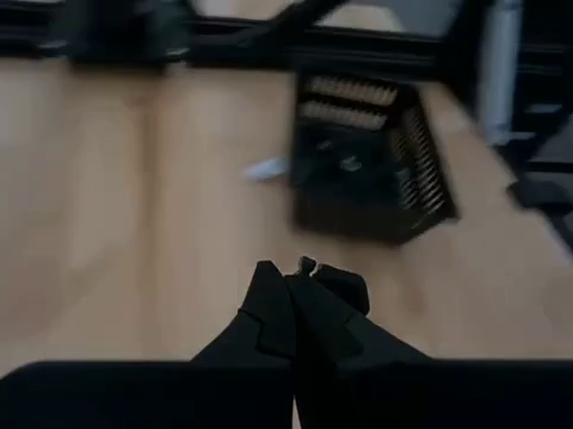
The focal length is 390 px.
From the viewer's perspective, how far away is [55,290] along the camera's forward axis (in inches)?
8.49

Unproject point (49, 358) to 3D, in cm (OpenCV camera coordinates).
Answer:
(-12.5, 7.6, 19.3)

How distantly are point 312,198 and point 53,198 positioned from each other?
6.96 inches

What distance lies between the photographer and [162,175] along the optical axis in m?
0.287

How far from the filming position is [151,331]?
0.700 ft

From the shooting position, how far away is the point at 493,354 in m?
0.252

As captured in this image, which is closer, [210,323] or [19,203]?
[210,323]

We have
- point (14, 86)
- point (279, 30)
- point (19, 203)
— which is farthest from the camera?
point (279, 30)

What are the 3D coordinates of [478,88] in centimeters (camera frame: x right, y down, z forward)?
(20.7, -13.7, 43.4)

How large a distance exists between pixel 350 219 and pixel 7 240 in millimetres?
219

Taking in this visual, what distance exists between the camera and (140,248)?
0.244 metres

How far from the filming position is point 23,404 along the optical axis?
1.33 inches

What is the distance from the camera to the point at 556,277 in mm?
307

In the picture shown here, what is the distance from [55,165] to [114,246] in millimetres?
87

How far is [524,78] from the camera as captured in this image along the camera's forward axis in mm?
475

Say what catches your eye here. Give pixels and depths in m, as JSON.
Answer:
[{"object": "black-piece tray", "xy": [364, 173], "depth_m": 0.317}]

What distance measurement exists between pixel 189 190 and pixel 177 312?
98mm

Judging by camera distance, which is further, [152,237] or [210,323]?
[152,237]
